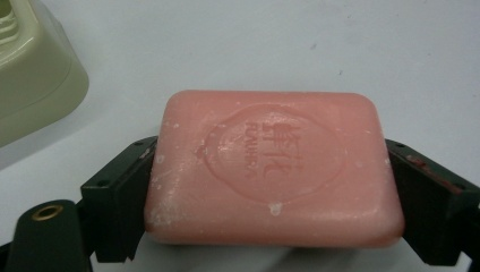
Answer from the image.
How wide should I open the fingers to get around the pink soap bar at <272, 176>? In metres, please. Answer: 0.048m.
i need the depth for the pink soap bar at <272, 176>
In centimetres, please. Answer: 7.0cm.
